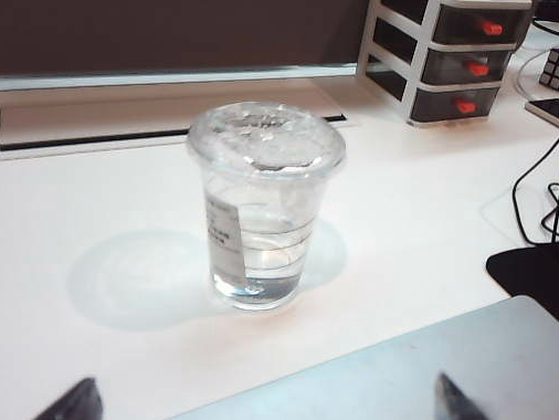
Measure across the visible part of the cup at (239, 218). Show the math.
True size ≈ 13.4 cm
Opposite edges: (214, 287), (281, 104)
Size in the image = √((281 − 214)² + (287 − 104)²) = 195 px
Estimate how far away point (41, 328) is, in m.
0.31
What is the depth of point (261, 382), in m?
0.30
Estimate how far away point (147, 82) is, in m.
0.63
